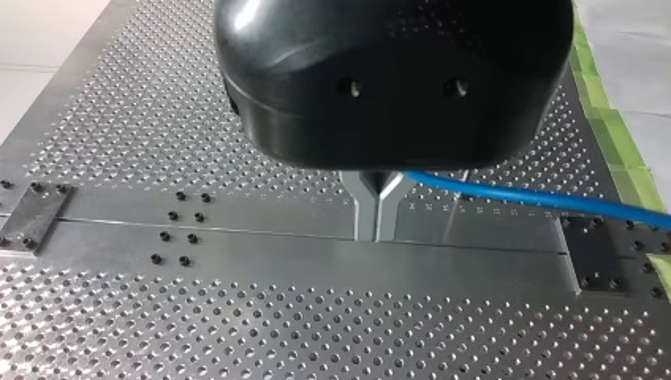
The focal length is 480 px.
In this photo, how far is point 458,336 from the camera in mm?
468

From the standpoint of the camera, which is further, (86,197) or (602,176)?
(602,176)

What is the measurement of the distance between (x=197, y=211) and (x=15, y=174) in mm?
237

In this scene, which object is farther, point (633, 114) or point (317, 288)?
point (633, 114)

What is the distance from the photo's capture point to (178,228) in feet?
1.78

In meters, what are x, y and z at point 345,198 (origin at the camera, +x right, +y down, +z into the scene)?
(0.006, -0.008, 0.580)

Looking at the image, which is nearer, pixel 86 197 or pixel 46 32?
pixel 86 197

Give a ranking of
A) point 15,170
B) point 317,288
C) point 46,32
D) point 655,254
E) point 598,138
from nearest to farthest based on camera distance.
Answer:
1. point 317,288
2. point 655,254
3. point 15,170
4. point 598,138
5. point 46,32

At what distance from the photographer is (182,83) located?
0.72 m

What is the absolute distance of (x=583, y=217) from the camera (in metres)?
0.56

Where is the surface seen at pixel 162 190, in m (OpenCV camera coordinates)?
(-0.215, -0.017, 0.580)

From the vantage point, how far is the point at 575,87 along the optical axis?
73.4cm

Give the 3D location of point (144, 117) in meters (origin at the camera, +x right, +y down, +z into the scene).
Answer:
(-0.271, -0.120, 0.666)

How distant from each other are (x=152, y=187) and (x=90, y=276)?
0.13m

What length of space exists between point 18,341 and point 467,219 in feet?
1.57

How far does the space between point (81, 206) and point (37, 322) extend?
146mm

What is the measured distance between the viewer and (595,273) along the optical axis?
51.5cm

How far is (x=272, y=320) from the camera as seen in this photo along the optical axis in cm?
47.3

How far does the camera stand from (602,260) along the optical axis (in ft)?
1.73

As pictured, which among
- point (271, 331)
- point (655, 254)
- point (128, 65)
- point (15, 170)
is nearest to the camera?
point (271, 331)

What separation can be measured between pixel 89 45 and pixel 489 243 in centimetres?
68.9

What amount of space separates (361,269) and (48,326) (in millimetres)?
311

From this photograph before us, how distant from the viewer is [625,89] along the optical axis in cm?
73.9
